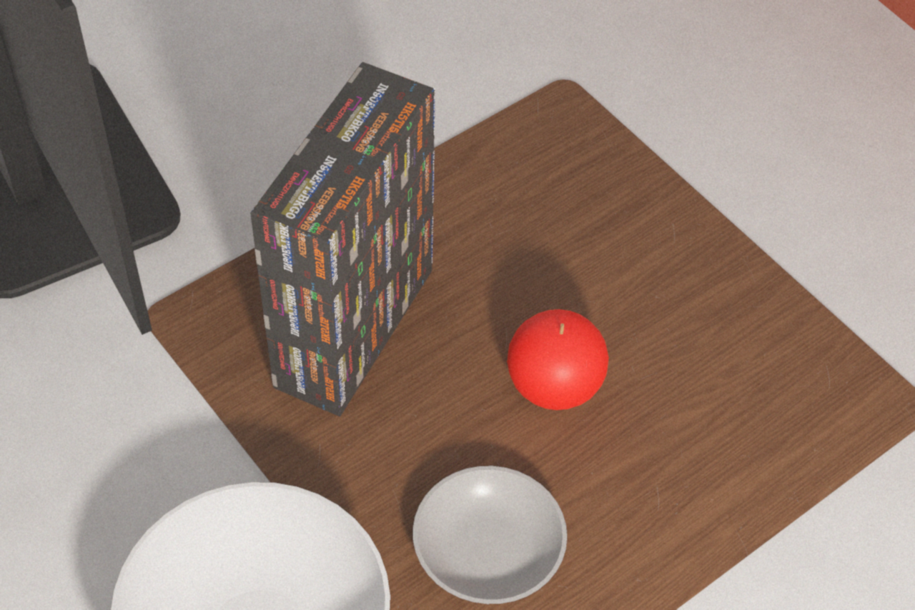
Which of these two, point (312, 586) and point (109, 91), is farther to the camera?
point (109, 91)

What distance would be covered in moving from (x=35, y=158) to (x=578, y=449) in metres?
0.490

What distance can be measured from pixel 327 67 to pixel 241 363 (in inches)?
12.75

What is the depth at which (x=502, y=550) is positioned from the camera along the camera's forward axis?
1.094 meters

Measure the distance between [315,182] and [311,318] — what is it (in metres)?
0.103

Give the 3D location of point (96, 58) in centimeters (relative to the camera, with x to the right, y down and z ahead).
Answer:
(-32.1, -21.9, 137.8)

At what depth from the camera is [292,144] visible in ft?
4.343

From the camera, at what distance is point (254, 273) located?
1239mm

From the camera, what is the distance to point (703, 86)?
137.6 cm

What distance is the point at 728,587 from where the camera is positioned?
1.088 meters

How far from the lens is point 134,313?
1.088m

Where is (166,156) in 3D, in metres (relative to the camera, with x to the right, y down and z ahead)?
(-0.246, -0.126, 1.312)

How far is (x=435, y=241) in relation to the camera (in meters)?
1.262

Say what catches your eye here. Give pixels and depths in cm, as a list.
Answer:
- box (347, 236): 102.1 cm

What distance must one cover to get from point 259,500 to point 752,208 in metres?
0.494

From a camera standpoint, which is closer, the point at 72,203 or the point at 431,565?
the point at 431,565

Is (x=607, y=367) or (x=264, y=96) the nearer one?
(x=607, y=367)

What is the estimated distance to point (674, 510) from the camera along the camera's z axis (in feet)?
3.677
